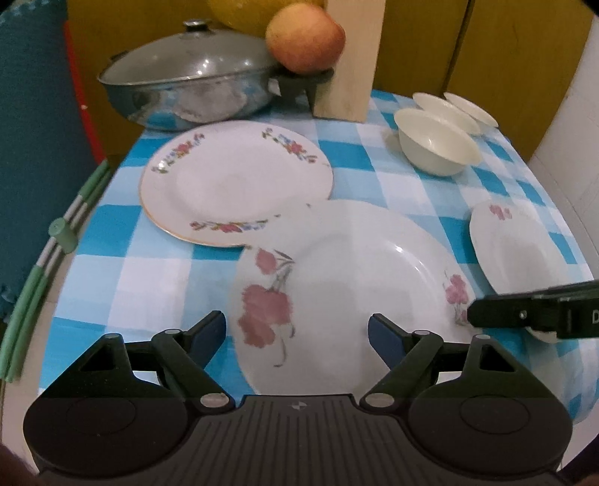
wooden block (x, y) ... (x=347, y=60)
line length the apple located at (x=305, y=37) to the surface at (x=402, y=383) (centimeters) ... 26.8
gold-rimmed floral plate position in the image ... (x=235, y=179)
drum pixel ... no drum in this image
depth of the lidded steel pan located at (x=187, y=93) (centimeters) ... 22.3
